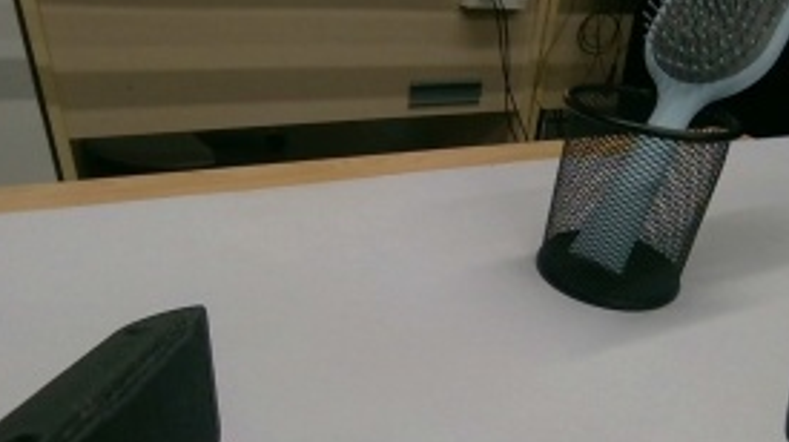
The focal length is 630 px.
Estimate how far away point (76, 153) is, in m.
1.305
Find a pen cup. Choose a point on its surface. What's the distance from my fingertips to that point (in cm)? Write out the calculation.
Where the fingertips would meet: pixel (486, 333), depth ≈ 11.4 cm
Pen cup: pixel (638, 173), depth ≈ 29.8 cm
Forward = object depth − fingertip depth = 29.8 − 11.4 = 18.4 cm
Right of the fingertips ≈ 8.8 cm
Down from the fingertips ≈ -6.4 cm
Distance = √(forward² + right² + down²) = √(18.4² + 8.8² + (-6.4)²) = 21.4 cm
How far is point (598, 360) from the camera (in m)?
0.293
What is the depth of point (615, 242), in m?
0.320
